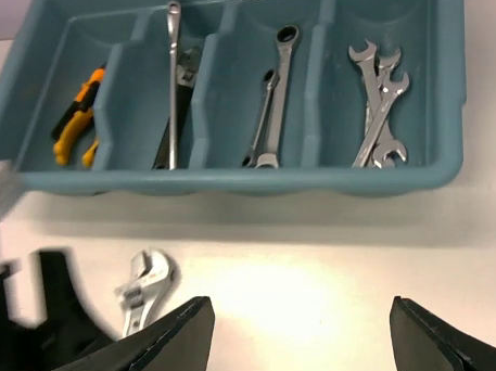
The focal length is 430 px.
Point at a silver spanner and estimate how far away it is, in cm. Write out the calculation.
Pixel: (149, 285)
Edges: (125, 322), (162, 252)
Size in pixels = sqrt((162 - 125)^2 + (322 - 252)^2) = 79 px
Real size ≈ 8.2 cm
Depth = focal length * real size / size in pixels = 430 * 8.2 / 79 = 44.6 cm
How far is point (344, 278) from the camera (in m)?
0.42
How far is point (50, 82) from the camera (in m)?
0.54
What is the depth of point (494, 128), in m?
0.44
